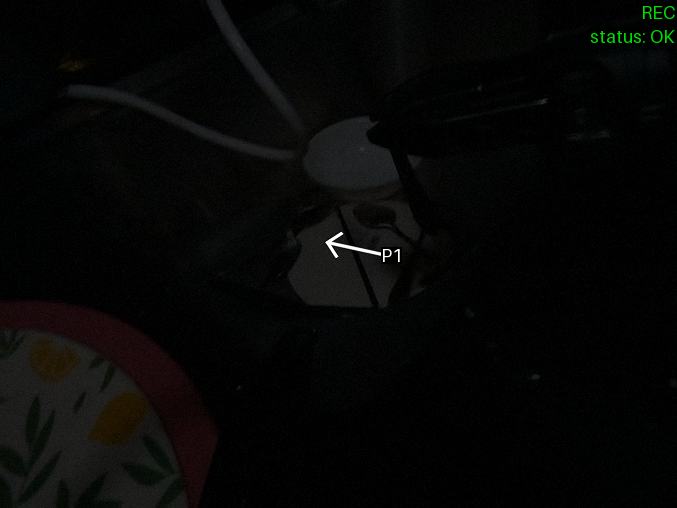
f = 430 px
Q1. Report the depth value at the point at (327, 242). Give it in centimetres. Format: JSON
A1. {"answer_cm": 47.7}

